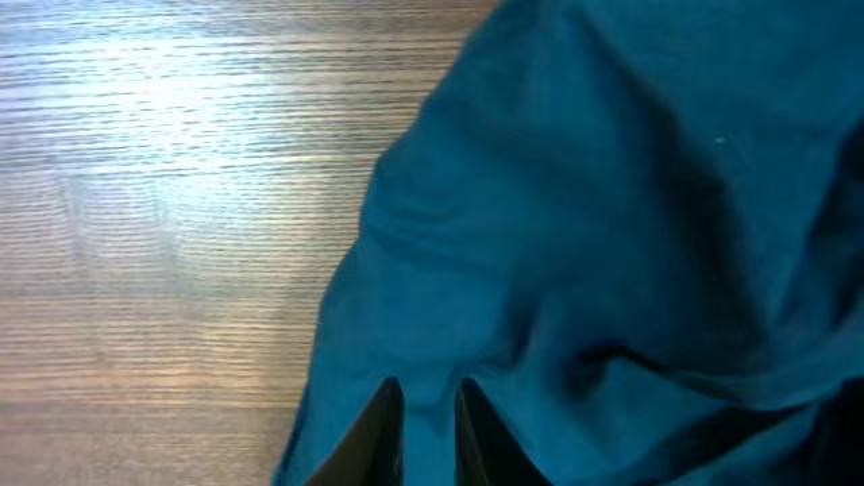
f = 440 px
**Question:** Would the tool's pointing direction hit within 3 centimetres of the blue fabric at x=604, y=262?
**Answer:** No

**Question:** Determine if the end effector, advanced 4 centimetres along its pointing direction, would still be short of the blue fabric at x=604, y=262.
**Answer:** Yes

